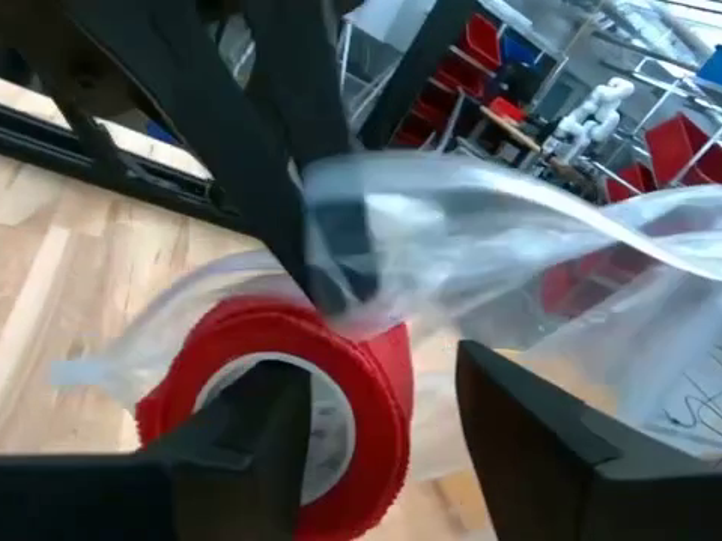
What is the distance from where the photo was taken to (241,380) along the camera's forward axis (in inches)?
3.10

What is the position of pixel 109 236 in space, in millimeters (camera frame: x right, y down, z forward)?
(-251, -34, 474)

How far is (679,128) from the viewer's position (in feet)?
8.905

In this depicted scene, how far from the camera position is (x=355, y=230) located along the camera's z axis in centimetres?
7.2

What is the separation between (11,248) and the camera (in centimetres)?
39.5

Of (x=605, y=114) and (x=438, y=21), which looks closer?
(x=605, y=114)

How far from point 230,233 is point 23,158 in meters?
0.230

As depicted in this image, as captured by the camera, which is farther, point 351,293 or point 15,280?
point 15,280

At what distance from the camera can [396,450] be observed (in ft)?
0.284

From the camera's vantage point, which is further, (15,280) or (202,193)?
(202,193)

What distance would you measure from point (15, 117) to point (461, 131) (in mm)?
3789

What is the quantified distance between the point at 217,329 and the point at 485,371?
0.160 ft

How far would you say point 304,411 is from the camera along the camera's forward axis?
85mm

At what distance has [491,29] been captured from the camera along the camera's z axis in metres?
4.346

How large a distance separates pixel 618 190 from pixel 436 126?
6.132ft

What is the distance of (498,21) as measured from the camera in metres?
4.578

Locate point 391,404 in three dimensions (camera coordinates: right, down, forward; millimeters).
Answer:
(5, 23, 84)
